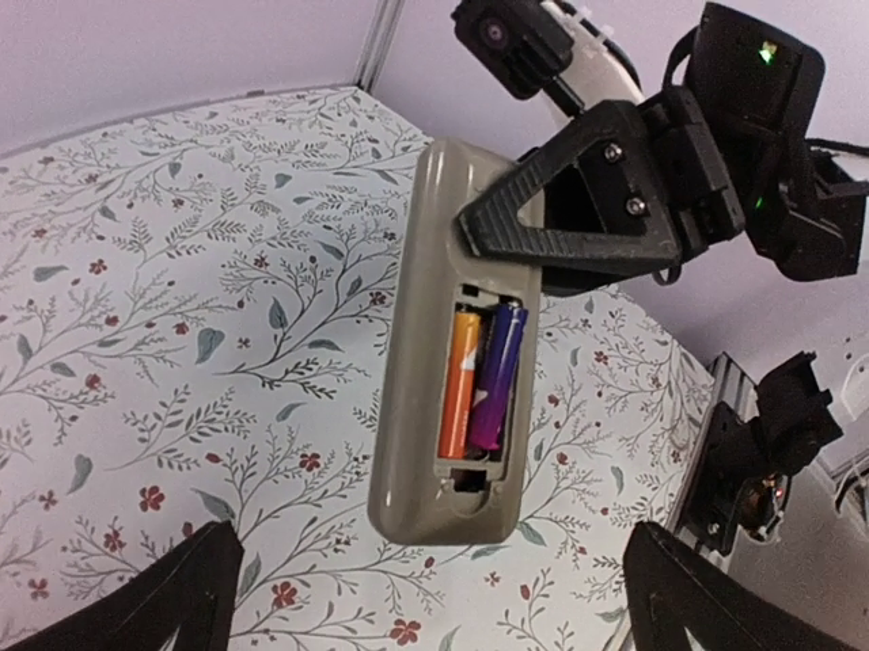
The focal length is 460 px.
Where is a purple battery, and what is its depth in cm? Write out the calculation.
Pixel: (508, 324)
Edge pixels: (480, 449), (513, 303)
Apparent size = sqrt((513 - 480)^2 + (449 - 303)^2) = 150 px
True size ≈ 4.4 cm
Distance = focal length * true size / apparent size = 460 * 4.4 / 150 = 13.5 cm
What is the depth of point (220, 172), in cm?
43.7
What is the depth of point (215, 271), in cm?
35.2
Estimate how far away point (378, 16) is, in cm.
66.1
